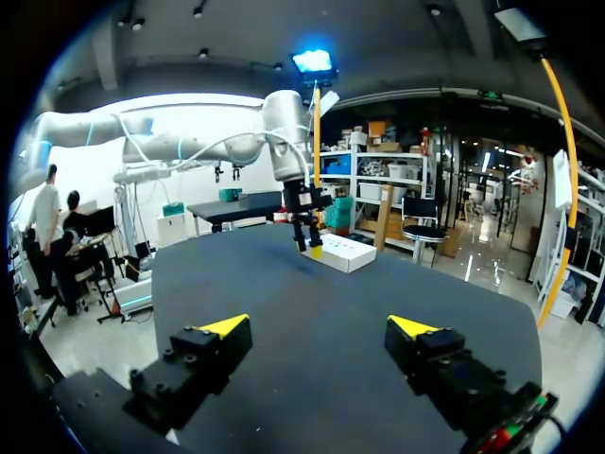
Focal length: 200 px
| the point at 206,246 depth (from camera) | 72 cm |
| the point at 206,246 ↔ the point at 149,189 distance | 260 cm |
| relative depth the point at 450,129 wrt the point at 294,356 | 207 cm |
| farther from lens, the point at 403,189 or the point at 195,243 | the point at 403,189 |
| depth at the point at 322,290 | 45 cm |
| depth to the point at 149,189 | 211 cm |
